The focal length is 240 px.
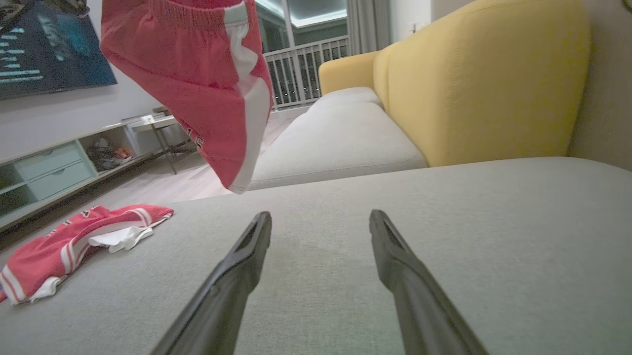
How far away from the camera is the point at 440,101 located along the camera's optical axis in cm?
59.7

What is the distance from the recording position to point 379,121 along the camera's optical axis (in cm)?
102.9

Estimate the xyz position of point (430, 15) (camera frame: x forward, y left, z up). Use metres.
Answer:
(1.574, -0.757, 1.211)

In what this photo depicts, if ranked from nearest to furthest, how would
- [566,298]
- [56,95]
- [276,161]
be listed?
[566,298]
[276,161]
[56,95]

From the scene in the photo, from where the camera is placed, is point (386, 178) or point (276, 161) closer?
point (386, 178)

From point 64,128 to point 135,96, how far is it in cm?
94.3

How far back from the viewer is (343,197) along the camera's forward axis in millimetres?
421

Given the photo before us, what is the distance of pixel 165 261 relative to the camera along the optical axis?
1.159 ft

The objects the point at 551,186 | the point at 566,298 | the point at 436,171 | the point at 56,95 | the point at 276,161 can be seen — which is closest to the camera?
the point at 566,298

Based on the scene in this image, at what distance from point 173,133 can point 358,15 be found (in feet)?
9.663

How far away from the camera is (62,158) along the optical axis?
5.896ft

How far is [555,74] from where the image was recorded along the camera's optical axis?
0.493 metres

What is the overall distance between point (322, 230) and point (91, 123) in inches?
121.52

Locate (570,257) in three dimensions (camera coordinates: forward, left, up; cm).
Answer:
(23.7, -25.9, -6.1)

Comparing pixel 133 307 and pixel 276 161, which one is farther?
pixel 276 161

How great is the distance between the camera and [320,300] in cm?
24.8

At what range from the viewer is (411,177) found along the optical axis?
45.1 centimetres

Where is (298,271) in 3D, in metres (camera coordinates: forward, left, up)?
(0.283, 0.020, -0.087)

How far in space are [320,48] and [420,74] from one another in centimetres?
353.6

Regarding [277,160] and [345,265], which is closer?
[345,265]

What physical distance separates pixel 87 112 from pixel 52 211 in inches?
39.90

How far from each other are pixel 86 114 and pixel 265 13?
2877 millimetres

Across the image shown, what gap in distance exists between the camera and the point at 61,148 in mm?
1797
